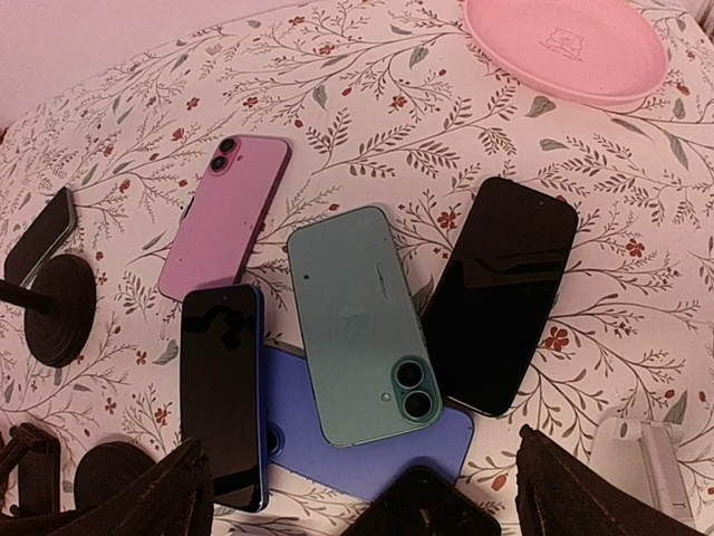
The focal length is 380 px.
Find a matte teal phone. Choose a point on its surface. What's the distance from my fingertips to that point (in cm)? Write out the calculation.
Where the fingertips would meet: pixel (363, 460), depth ~ 9.3 cm
Matte teal phone: pixel (375, 390), depth ~ 20.6 cm
Ahead = object depth - fingertip depth = 20.6 - 9.3 = 11.3 cm
Right of the fingertips ~ 0.8 cm
Down from the fingertips ~ 1.8 cm
Distance = sqrt(ahead**2 + right**2 + down**2) = sqrt(11.3**2 + 0.8**2 + 1.8**2) = 11.5 cm
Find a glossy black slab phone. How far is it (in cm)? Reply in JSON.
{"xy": [420, 505], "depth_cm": 18.3}
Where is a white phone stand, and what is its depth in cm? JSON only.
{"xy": [633, 455], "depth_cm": 17.4}
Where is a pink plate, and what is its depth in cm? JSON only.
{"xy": [584, 50], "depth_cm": 27.2}
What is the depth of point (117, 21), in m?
0.354
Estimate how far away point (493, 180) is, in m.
0.243
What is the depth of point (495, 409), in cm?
19.9
